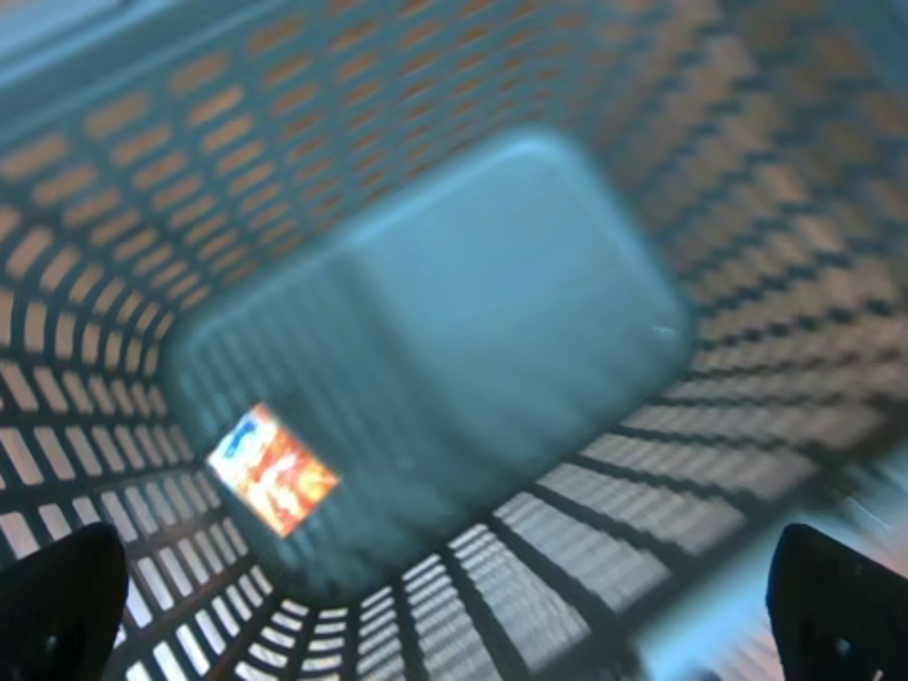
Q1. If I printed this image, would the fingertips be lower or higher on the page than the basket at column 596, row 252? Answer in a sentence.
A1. The fingertips are lower in the image.

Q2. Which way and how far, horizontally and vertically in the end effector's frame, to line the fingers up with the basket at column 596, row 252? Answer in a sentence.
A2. It's 12.4 centimetres right and 7.7 centimetres down in the gripper's frame.

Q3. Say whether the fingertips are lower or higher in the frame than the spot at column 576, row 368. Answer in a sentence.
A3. The fingertips are lower in the frame.

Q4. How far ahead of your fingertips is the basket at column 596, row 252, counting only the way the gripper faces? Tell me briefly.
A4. About 39.4 centimetres along the axis.

